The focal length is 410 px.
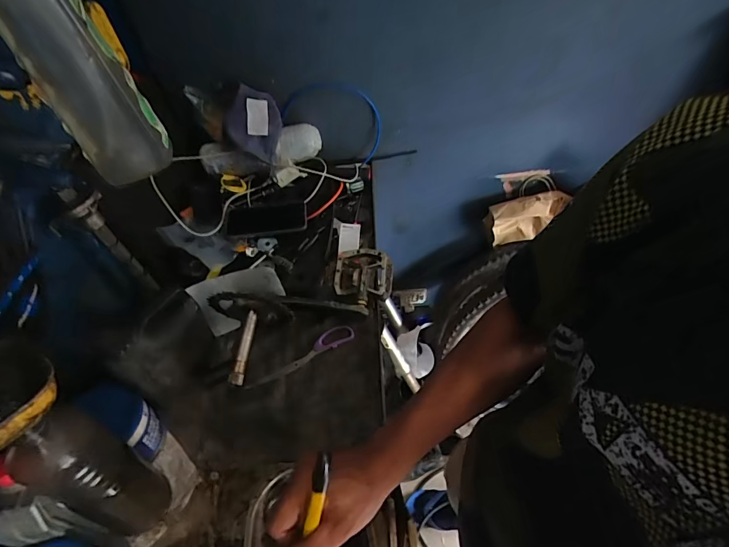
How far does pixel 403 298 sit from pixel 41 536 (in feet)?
3.540

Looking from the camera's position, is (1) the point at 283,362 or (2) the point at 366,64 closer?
(1) the point at 283,362

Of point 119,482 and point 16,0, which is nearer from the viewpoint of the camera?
point 16,0

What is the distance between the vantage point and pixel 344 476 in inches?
14.75

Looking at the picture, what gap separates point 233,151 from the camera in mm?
828

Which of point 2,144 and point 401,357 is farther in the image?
point 401,357

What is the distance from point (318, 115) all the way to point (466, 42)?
0.352m

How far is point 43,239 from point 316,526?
18.61 inches

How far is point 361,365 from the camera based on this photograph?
655 mm

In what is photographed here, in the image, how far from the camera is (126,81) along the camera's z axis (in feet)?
0.967

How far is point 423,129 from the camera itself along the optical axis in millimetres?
942

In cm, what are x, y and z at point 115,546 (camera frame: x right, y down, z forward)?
(-31.0, 34.0, 50.8)

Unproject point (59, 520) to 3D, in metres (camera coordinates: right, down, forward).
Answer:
(-0.334, 0.271, 0.448)

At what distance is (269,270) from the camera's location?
69.0 centimetres

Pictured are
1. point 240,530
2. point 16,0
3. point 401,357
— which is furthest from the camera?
point 401,357

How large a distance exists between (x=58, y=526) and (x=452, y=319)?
0.933m

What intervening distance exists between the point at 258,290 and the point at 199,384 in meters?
0.176

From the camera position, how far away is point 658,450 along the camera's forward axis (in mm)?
216

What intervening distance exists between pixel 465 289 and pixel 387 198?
0.332 m

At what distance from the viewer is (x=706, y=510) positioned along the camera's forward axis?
0.667ft

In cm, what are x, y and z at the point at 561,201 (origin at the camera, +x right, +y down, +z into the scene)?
(48.2, -17.7, 99.9)

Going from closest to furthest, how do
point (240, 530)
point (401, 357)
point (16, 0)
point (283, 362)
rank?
point (16, 0) < point (240, 530) < point (283, 362) < point (401, 357)

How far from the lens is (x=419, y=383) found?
1.194 meters
